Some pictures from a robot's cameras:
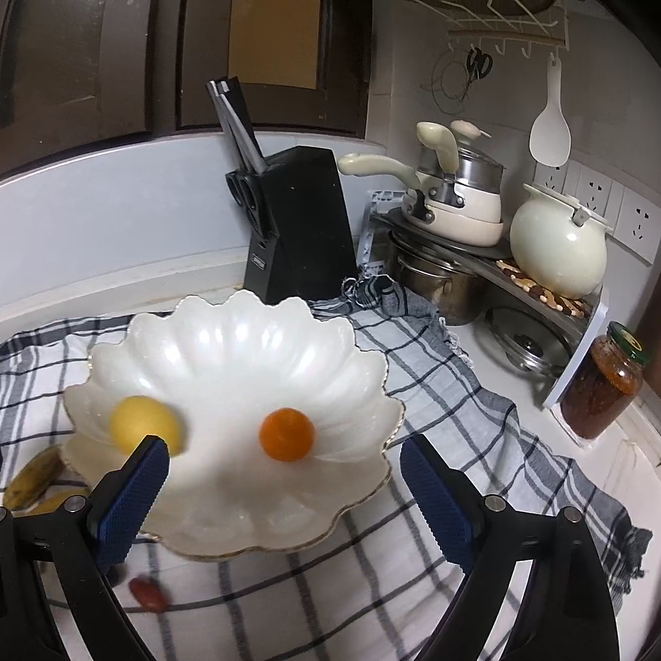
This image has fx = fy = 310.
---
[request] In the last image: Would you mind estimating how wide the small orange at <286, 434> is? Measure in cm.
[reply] 5
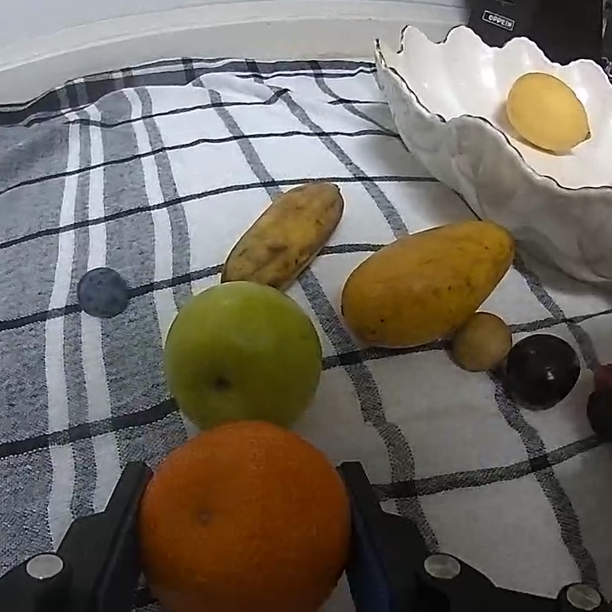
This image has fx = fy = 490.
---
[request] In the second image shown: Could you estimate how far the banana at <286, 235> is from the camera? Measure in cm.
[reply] 19
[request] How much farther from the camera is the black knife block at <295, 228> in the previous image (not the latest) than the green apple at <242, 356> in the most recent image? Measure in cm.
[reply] 25
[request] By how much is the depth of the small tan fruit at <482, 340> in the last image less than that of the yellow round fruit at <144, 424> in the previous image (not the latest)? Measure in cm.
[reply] 6
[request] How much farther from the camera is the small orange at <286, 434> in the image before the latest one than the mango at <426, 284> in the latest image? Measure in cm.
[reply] 9
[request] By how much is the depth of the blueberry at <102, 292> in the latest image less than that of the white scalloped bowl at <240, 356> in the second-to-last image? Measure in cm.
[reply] 16
